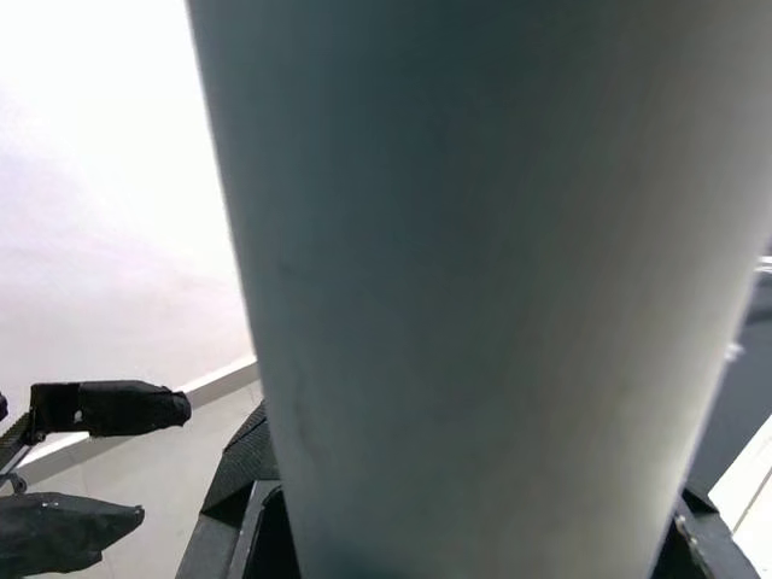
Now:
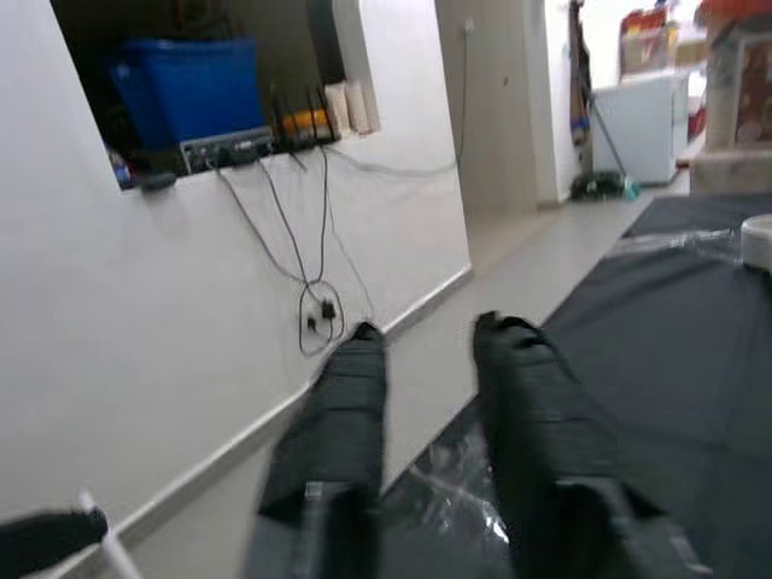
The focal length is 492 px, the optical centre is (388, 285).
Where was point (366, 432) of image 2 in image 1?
on the gripper
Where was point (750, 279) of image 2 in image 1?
out of view
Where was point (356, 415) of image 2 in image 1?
on the gripper
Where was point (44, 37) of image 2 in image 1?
out of view
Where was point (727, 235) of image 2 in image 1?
out of view
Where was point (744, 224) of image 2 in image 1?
out of view
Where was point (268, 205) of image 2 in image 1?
hidden
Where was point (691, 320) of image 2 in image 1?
out of view
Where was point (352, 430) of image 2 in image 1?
on the gripper
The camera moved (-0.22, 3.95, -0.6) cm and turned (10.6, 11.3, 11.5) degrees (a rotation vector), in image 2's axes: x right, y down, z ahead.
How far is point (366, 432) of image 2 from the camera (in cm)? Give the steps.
Match in image 1: it moves with the camera, so can't triangulate
Depth by eye ≈ 6.5 cm
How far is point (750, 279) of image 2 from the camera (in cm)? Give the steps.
Match in image 1: out of view, so can't triangulate
Depth by eye ≈ 41.6 cm
